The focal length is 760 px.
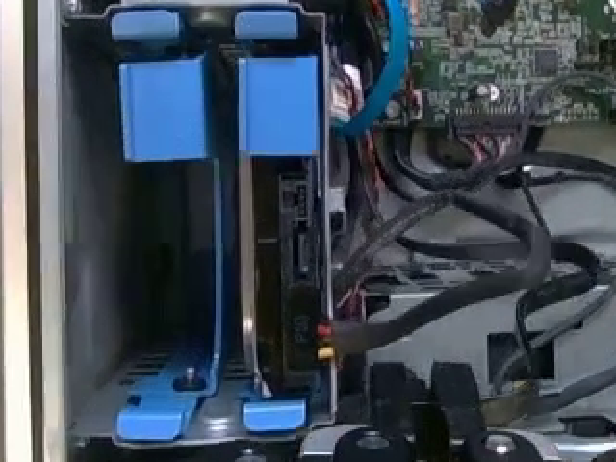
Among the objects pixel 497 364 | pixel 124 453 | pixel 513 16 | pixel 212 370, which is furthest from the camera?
pixel 513 16

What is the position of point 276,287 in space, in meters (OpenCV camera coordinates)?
(-0.008, 0.015, 0.211)

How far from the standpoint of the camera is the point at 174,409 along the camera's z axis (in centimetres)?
20.9

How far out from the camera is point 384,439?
0.400 ft

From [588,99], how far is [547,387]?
0.470 ft

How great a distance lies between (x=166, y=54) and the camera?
204 mm

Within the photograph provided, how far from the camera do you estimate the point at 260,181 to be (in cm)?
20.9

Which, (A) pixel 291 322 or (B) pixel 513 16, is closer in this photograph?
(A) pixel 291 322

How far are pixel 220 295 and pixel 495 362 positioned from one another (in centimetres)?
9.8

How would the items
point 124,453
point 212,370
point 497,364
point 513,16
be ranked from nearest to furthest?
point 124,453 → point 212,370 → point 497,364 → point 513,16

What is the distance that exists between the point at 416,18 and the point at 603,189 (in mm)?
120

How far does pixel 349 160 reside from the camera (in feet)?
0.914

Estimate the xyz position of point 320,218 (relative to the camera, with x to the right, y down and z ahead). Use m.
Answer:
(0.004, -0.004, 0.213)

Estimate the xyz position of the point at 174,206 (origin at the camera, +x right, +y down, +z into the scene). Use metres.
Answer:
(-0.058, -0.011, 0.339)

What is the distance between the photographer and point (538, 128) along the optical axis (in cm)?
34.5

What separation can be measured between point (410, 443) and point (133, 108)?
119 mm

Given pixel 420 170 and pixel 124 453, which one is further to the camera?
pixel 420 170

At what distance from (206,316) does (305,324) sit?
143 mm

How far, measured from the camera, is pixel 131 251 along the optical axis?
28.2 centimetres

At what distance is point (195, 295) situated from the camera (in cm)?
34.9

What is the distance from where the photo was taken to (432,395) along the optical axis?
0.506 feet

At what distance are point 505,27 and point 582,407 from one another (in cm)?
16.9

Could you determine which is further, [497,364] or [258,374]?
[497,364]
